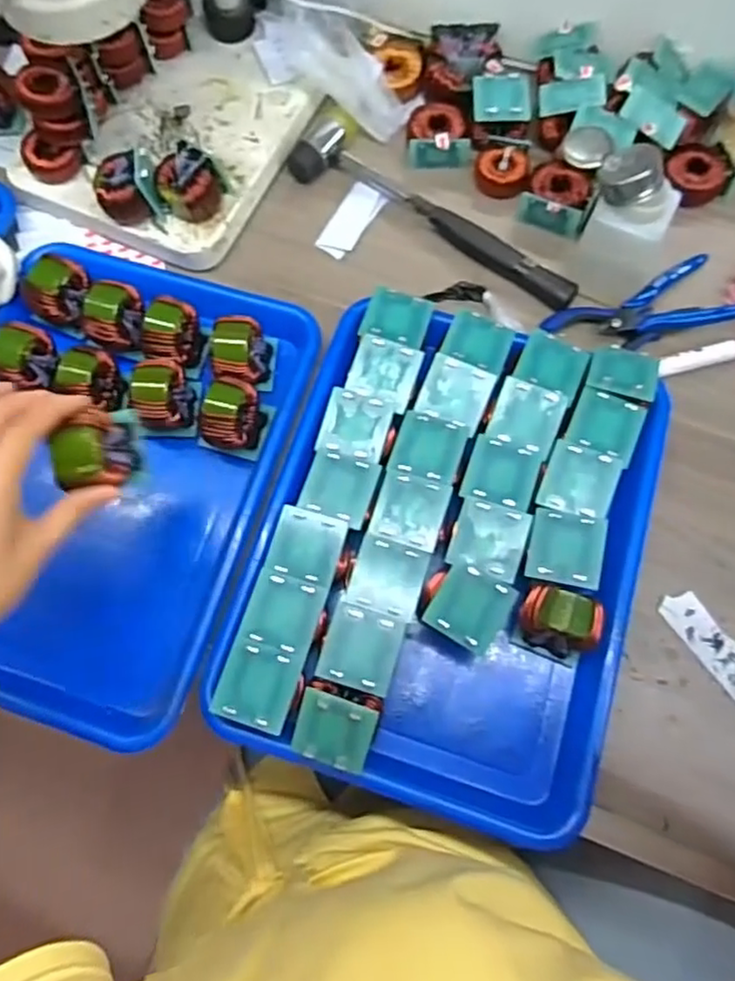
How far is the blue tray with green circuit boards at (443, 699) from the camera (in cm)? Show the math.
Opposite edges: (665, 385), (527, 849)
Physical size ≈ 32.2 cm
Size in pixels = √((665 - 527)² + (849 - 385)²) = 484 px
Focal length ≈ 650 px
Distance from the camera = focal length · physical size / size in pixels = 650 · 32.2 / 484 = 43.2 cm
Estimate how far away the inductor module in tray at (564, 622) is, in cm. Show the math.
Opposite edges: (519, 608), (600, 639)
Physical size ≈ 5.6 cm
Size in pixels = √((600 - 519)² + (639 - 608)²) = 87 px
Distance from the camera = focal length · physical size / size in pixels = 650 · 5.6 / 87 = 41.8 cm
